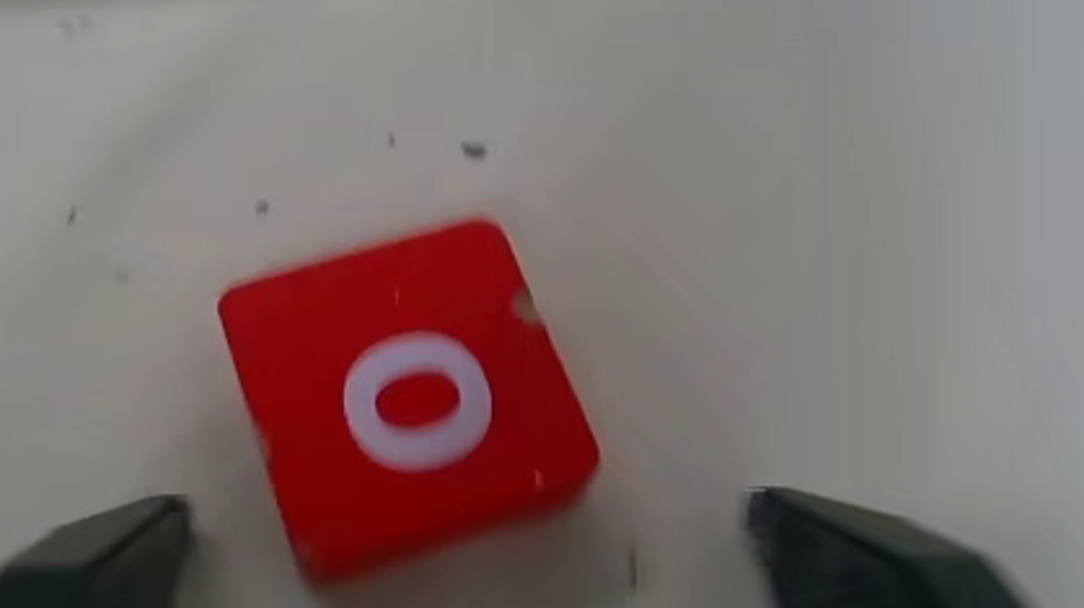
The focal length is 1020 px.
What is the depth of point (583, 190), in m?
0.124
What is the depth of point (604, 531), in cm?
11.0
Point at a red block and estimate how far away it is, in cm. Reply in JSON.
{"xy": [407, 391], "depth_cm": 10.2}
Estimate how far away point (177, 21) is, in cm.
13.0
